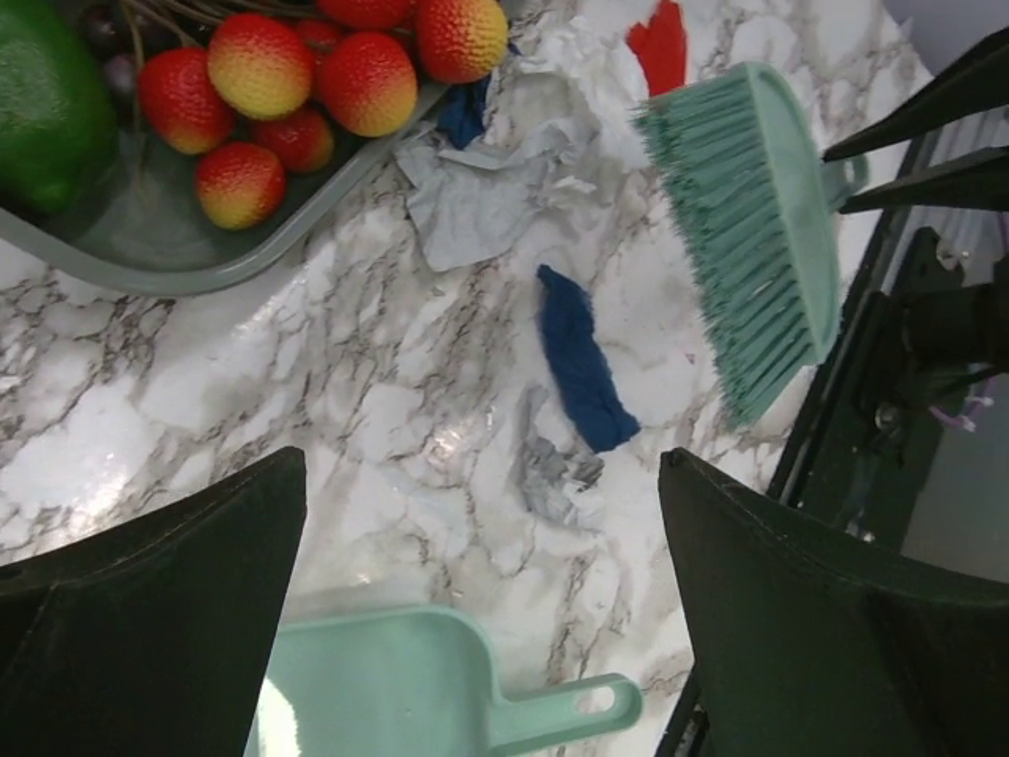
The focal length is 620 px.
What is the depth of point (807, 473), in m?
0.466
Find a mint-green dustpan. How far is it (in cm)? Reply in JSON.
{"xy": [398, 682], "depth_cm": 31.3}
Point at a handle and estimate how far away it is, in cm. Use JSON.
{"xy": [544, 718], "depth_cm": 31.8}
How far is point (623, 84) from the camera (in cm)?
36.6
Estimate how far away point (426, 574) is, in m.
0.324
